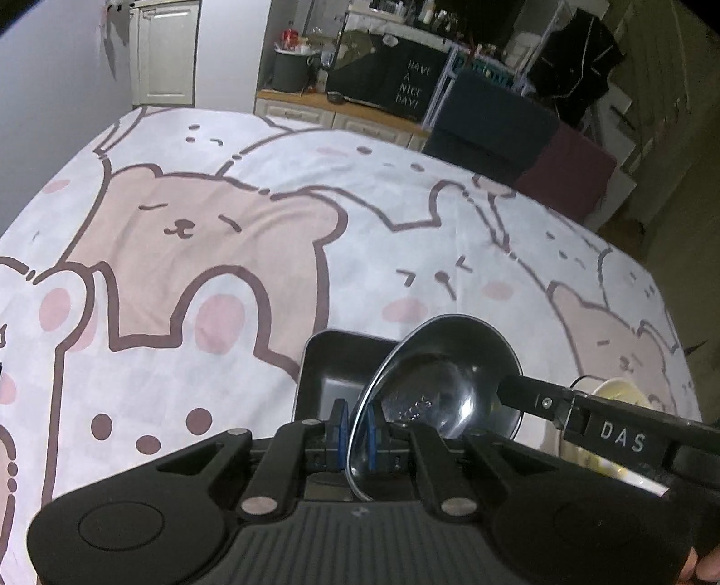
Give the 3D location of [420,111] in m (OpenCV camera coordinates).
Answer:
(0.361, -1.116, 1.842)

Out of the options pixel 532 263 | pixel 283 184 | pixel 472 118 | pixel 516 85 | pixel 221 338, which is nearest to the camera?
pixel 221 338

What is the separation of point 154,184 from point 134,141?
0.147 m

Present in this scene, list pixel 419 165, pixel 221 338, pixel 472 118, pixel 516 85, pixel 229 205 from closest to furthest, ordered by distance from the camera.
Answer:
pixel 221 338 < pixel 229 205 < pixel 419 165 < pixel 472 118 < pixel 516 85

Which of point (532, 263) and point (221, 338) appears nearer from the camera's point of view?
point (221, 338)

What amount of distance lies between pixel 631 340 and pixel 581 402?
1.425 feet

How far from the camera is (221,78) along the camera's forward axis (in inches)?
65.17

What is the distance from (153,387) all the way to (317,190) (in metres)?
0.296

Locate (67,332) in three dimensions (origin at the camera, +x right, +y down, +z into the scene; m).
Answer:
(-0.262, 0.027, 0.218)

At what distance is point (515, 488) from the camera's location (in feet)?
0.193

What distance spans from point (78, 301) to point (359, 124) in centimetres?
197.6

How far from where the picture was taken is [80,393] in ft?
0.638

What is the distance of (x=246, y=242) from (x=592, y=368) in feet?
1.463

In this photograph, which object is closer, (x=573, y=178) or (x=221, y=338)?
(x=221, y=338)

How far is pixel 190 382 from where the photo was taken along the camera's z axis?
23.2 centimetres

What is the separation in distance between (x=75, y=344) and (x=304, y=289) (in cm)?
22.3

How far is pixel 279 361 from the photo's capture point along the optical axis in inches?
10.38

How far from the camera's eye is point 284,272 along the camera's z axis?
1.049 ft

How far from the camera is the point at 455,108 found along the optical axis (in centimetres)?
99.1

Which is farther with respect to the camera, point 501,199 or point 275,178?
point 501,199

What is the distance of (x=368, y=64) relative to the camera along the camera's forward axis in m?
1.657

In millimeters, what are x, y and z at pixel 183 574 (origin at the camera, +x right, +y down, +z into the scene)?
(-28, 43, 33)

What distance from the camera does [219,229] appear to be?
13.13 inches
